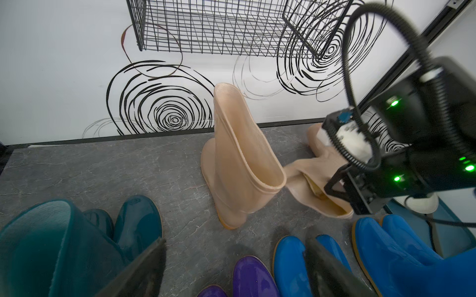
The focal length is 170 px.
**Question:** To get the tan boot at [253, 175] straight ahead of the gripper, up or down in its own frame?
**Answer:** down

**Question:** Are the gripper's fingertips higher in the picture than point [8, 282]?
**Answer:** yes

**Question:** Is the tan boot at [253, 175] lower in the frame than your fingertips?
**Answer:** no

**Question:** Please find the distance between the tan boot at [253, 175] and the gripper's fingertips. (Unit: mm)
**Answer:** 97

